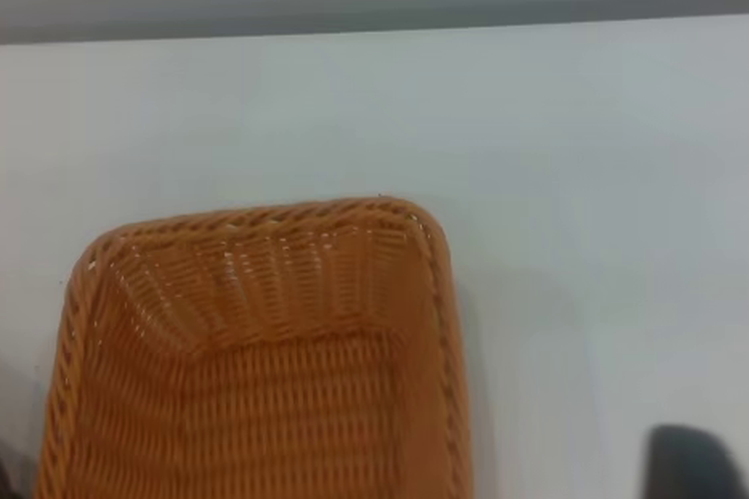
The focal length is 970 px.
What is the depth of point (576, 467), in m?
0.53
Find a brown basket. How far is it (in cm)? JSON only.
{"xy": [259, 440], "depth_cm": 55.4}
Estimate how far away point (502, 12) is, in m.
0.74
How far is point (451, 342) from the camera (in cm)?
48.4
